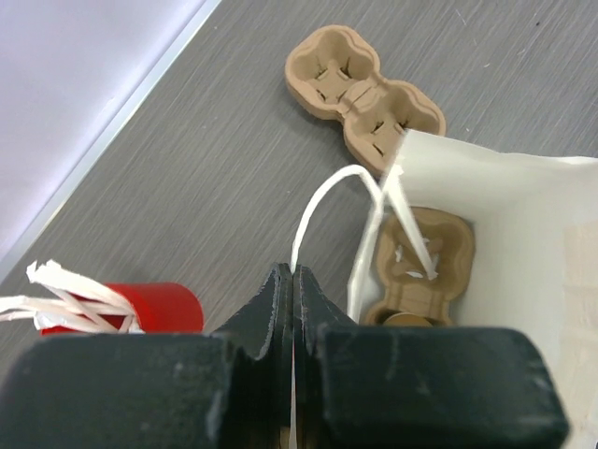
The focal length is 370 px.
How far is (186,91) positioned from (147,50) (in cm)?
9.0

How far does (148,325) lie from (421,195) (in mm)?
293

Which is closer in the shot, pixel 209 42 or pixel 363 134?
pixel 363 134

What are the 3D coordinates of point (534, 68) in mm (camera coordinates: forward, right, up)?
(485, 314, 211)

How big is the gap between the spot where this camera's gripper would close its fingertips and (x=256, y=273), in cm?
34.5

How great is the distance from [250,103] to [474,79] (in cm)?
30.9

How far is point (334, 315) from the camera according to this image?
0.297 ft

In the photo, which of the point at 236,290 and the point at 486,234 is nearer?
the point at 486,234

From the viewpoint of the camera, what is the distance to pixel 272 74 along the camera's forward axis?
0.528m

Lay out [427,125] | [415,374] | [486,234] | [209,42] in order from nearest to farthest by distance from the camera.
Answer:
[415,374] → [486,234] → [427,125] → [209,42]

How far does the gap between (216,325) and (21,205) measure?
0.338 m

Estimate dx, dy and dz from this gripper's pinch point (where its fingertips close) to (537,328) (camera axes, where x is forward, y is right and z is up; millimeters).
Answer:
(118, 178, -57)

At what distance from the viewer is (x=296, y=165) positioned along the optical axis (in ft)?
1.652

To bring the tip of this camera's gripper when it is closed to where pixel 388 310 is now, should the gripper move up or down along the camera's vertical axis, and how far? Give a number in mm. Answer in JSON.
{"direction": "down", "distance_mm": 74}

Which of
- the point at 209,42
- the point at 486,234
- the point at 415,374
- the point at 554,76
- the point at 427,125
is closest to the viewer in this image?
the point at 415,374

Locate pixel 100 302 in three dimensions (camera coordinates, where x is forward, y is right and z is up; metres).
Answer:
(0.376, -0.206, -0.079)

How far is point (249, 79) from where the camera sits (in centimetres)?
53.2

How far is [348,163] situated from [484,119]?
188 mm

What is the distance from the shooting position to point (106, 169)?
0.538 metres

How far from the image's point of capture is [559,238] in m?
0.257

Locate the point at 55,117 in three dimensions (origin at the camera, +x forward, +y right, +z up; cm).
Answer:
(48.9, -32.9, 14.7)

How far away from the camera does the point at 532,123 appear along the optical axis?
475mm

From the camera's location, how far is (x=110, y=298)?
1.157 feet

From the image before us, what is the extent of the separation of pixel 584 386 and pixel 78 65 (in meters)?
0.609

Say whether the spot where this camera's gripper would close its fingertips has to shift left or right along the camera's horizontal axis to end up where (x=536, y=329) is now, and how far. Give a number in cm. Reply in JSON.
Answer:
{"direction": "right", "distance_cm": 17.8}

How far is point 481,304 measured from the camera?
1.141ft
